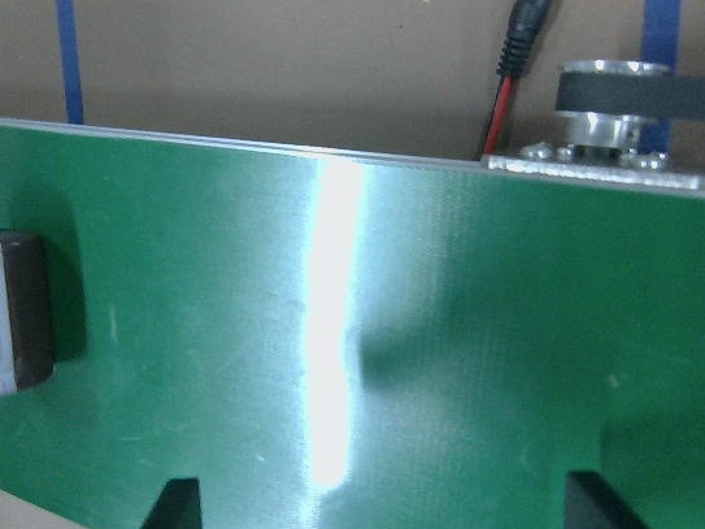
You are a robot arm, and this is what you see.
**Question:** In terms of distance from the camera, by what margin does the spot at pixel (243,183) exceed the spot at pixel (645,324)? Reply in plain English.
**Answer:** 36 millimetres, approximately.

